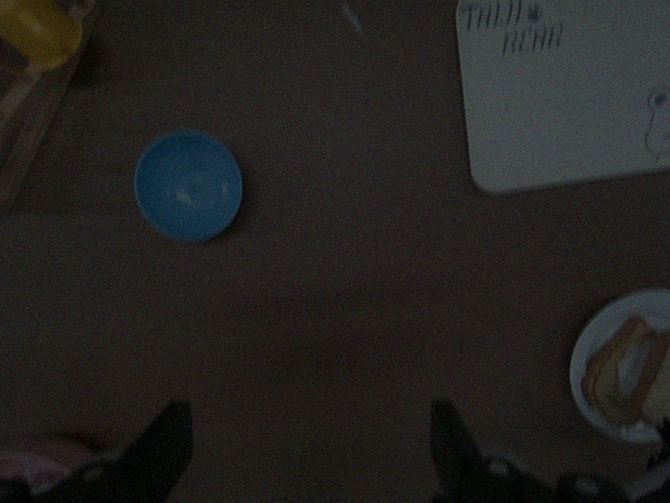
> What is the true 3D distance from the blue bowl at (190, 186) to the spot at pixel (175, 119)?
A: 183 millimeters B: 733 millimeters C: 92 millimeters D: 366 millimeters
C
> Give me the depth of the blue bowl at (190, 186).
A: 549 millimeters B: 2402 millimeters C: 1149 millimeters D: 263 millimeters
A
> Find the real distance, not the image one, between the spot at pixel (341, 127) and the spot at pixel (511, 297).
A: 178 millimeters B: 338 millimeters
B
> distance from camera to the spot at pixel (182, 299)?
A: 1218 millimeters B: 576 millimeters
B
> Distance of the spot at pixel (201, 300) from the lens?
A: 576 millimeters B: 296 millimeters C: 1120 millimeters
A
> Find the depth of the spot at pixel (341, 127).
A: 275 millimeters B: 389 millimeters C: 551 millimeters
C
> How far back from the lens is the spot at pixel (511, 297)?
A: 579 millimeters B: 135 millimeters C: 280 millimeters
A
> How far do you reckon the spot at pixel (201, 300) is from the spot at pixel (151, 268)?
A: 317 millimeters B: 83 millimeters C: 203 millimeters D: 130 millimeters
B
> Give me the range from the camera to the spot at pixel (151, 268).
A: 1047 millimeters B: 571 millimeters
B
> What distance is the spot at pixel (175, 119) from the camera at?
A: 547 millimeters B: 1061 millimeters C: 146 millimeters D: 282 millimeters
A
